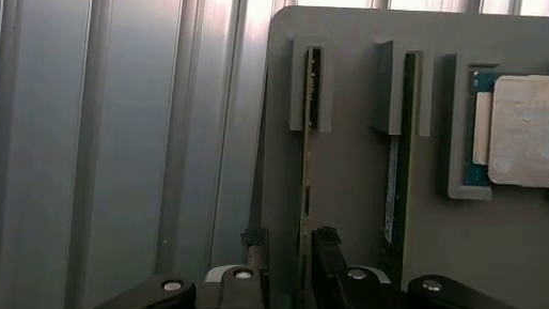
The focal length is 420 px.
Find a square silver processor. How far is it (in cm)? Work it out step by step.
Pixel: (539, 129)
Edges: (540, 187), (548, 76)
Span in pixels = √((548 − 540)² + (187 − 76)²) = 111 px
Actual span ≈ 4.3 cm
Depth = focal length × actual span / span in pixels = 420 × 4.3 / 111 = 16.3 cm
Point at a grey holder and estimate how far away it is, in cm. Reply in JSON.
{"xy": [351, 49], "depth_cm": 17.5}
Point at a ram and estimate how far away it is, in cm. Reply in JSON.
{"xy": [307, 155], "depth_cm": 15.9}
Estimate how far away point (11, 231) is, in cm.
18.7
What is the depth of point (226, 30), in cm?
18.3
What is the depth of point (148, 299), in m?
0.090
